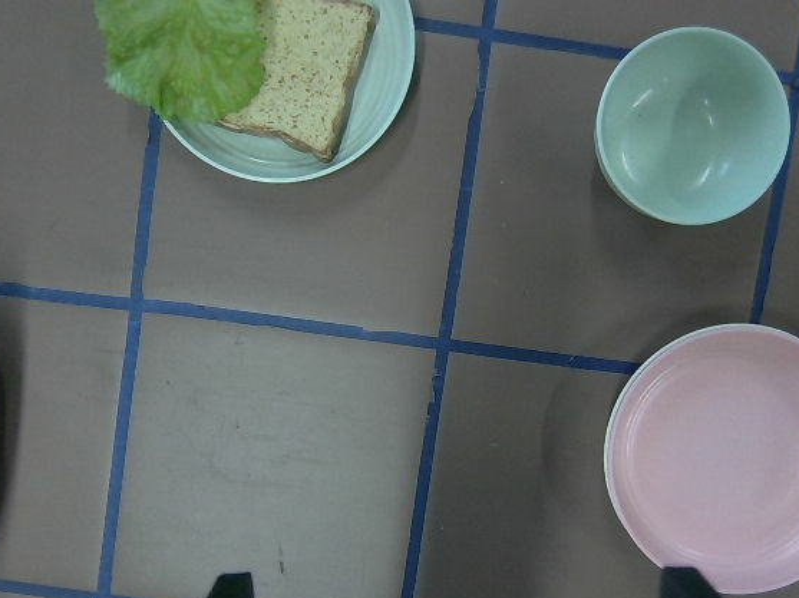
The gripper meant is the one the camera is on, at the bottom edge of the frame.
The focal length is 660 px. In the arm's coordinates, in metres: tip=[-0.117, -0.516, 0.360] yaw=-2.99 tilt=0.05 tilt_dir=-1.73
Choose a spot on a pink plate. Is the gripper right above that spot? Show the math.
Pink plate: at (730, 443)
Where the gripper would land: (410, 391)
Offset right in the picture ≈ 0.253 m
Offset up in the picture ≈ -0.044 m
Picture right, in the arm's axes = (cos(yaw), sin(yaw)) = (cos(-2.99), sin(-2.99)) = (-0.989, -0.151)
Picture up, in the arm's axes = (-sin(yaw), cos(yaw)) = (0.151, -0.989)
Move = offset right × picture right + offset up × picture up = 0.253 × (-0.989, -0.151) + (-0.044) × (0.151, -0.989) = (-0.257, 0.005) m
Target = tip + move = (-0.117, -0.516) + (-0.257, 0.005) = (-0.374, -0.511) m
Distance to move = √((-0.257)² + 0.005²) = 0.257 m
Lined up (within 0.02 m)? 0.257 ≥ 0.02, so no
